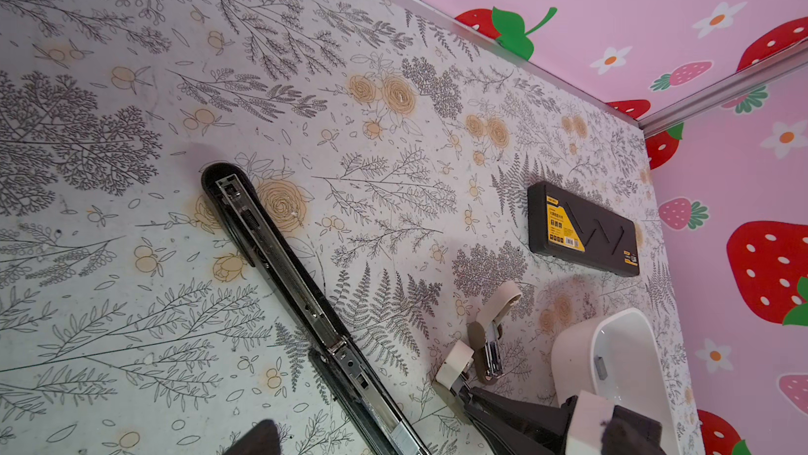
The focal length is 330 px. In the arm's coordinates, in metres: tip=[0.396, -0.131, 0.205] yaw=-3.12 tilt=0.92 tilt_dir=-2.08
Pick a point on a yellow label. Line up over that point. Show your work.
Yellow label: at (563, 237)
Spot straight below the gripper: (295, 387)
Offset right in the image ≈ 0.310 m
Offset up in the image ≈ 0.159 m
Image right, in the arm's axes = (cos(yaw), sin(yaw)) = (cos(-3.12), sin(-3.12)) = (-1.000, -0.022)
Image up, in the arm's axes = (-sin(yaw), cos(yaw)) = (0.022, -1.000)
Move = offset right × image right + offset up × image up = 0.310 × (-1.000, -0.022) + 0.159 × (0.022, -1.000) = (-0.307, -0.166) m
Goal = tip + move = (0.396, -0.131) + (-0.307, -0.166) = (0.089, -0.297) m
Length of the move = √((-0.307)² + (-0.166)²) = 0.349 m
Already lined up (within 0.02 m)? 0.349 ≥ 0.02, so no
